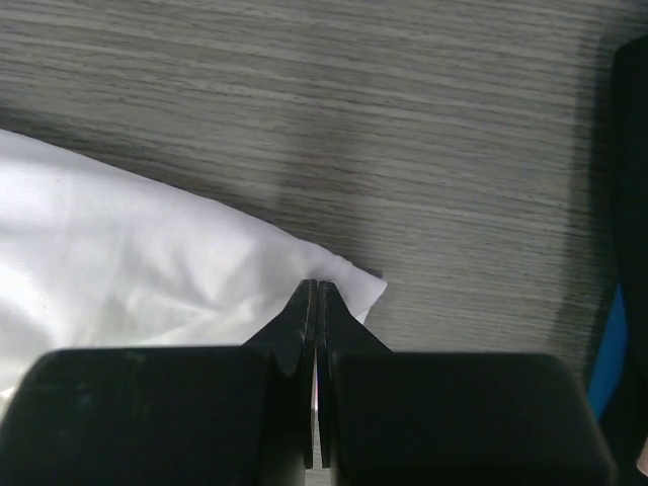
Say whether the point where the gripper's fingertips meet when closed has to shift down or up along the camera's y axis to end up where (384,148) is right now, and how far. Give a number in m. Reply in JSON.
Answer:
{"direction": "up", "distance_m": 0.053}

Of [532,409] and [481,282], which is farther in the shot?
[481,282]

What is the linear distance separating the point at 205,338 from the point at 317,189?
71 mm

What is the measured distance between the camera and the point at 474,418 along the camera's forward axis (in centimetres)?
3.1

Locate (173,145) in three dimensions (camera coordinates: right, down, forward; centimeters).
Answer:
(-5.7, -3.6, 14.8)

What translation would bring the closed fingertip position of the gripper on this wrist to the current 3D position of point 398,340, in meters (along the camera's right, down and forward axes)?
(0.033, 0.023, 0.017)

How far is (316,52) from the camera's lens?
139mm

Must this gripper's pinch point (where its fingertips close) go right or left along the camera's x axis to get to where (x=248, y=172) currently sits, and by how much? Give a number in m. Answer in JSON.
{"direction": "left", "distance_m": 0.026}

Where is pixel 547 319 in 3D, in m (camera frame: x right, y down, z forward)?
(0.092, 0.032, 0.163)

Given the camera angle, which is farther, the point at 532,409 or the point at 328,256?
the point at 328,256

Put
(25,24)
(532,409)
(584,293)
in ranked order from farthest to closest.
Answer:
(584,293)
(25,24)
(532,409)

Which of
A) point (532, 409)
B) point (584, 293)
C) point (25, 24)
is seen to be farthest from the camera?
point (584, 293)

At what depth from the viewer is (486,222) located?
153 mm

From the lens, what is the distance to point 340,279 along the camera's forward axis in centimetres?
14.9

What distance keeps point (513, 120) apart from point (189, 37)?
0.393 ft

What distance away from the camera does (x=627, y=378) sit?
0.140 meters

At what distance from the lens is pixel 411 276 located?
159mm

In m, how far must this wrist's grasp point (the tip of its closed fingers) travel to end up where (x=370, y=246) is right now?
0.027

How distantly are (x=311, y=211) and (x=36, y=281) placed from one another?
0.333 feet

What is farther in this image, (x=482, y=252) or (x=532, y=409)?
(x=482, y=252)

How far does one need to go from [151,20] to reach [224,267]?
9.0 centimetres

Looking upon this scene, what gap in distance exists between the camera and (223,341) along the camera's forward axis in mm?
151

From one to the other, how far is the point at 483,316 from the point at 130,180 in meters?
0.145

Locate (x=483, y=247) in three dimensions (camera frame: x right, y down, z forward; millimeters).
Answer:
(62, 2, 155)

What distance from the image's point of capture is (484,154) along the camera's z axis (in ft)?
0.480

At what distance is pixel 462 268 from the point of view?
158mm

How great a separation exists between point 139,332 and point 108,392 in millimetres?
128
